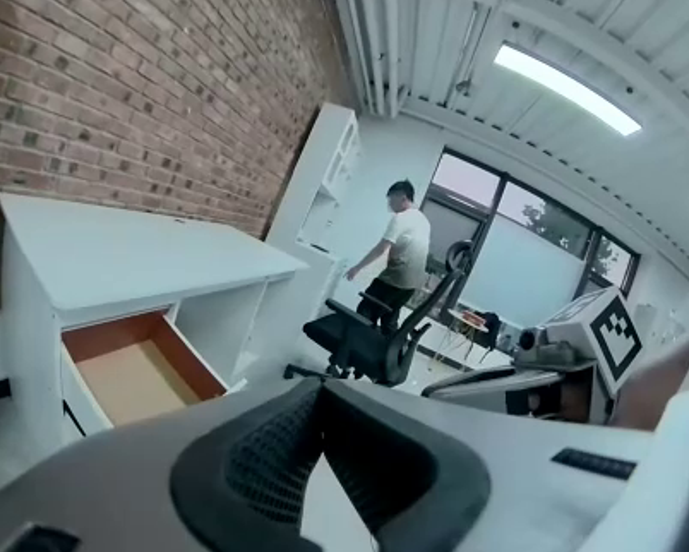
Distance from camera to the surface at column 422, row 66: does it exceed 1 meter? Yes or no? Yes.
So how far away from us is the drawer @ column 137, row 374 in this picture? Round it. Around 0.5 meters.
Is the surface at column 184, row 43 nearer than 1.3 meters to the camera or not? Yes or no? Yes.
